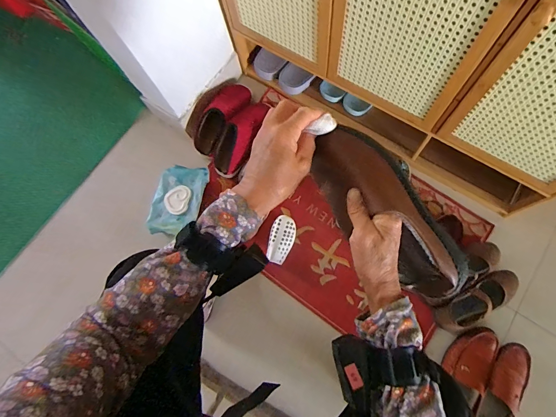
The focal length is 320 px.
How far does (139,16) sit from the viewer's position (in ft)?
2.293

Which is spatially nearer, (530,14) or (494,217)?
(530,14)

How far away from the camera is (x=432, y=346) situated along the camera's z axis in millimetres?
788

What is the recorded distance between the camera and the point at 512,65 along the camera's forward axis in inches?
18.68

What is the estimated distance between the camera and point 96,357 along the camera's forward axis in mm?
295

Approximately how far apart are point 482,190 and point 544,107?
1.280ft

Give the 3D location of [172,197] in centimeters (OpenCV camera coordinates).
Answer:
(-28.3, -3.1, 90.5)

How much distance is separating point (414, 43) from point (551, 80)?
0.738ft

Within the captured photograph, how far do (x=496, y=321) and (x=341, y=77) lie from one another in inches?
28.70

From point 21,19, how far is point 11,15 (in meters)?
0.026

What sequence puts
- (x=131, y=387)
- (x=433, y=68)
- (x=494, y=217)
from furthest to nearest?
1. (x=494, y=217)
2. (x=433, y=68)
3. (x=131, y=387)

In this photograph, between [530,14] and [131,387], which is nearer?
[131,387]

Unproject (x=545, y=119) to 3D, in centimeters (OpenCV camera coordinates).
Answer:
(46.7, -15.5, 52.0)

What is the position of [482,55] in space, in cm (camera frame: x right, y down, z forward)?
(33.2, -24.8, 49.1)

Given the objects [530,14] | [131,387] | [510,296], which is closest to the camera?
[131,387]

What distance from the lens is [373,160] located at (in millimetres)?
361

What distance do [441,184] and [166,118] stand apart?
2.807 feet

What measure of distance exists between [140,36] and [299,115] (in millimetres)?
567

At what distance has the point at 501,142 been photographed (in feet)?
2.059

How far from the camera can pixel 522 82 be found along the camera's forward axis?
0.489 metres

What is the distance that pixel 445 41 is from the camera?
0.516 metres

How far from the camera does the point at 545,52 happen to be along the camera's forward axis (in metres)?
0.431

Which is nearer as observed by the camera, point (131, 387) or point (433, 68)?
point (131, 387)
